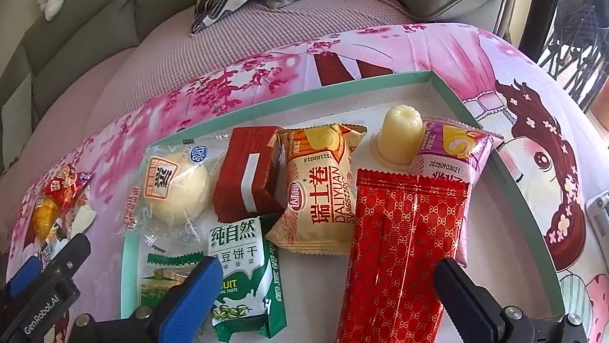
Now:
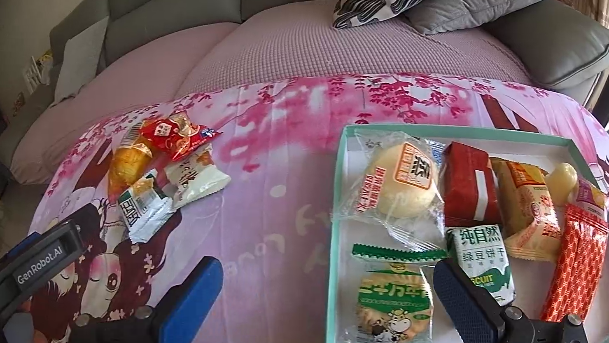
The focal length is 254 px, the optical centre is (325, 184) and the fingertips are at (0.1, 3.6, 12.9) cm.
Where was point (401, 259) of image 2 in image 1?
[172, 264]
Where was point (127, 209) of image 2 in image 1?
[46, 255]
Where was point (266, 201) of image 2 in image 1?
[112, 227]
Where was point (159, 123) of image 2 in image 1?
[51, 181]
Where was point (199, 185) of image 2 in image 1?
[75, 225]
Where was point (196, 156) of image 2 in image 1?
[78, 199]
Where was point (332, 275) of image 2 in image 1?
[125, 285]
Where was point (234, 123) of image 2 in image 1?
[103, 161]
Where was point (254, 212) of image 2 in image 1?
[105, 239]
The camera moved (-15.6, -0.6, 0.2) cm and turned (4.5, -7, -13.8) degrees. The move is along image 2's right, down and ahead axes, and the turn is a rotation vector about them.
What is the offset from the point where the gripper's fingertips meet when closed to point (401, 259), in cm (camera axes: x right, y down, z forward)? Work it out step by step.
Match in image 1: (172, 264)
Lens distortion: too large to triangulate
Estimated depth: about 16.1 cm
Right of the camera: about 5.1 cm
Down from the camera: about 5.1 cm
Offset = (right, down, depth) - fingertips = (5.1, 5.1, 16.1) - (0.1, 3.6, 12.9) = (5.0, 1.5, 3.2) cm
Between the fingers? no
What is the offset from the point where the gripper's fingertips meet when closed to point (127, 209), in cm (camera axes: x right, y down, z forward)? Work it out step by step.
Match in image 1: (46, 255)
Lens distortion: too large to triangulate
Estimated depth: about 19.8 cm
Right of the camera: about -20.0 cm
Down from the camera: about 2.5 cm
Offset = (right, down, depth) - fingertips = (-20.0, 2.5, 19.8) - (0.1, 3.6, 12.9) = (-20.1, -1.1, 6.9) cm
Between the fingers? no
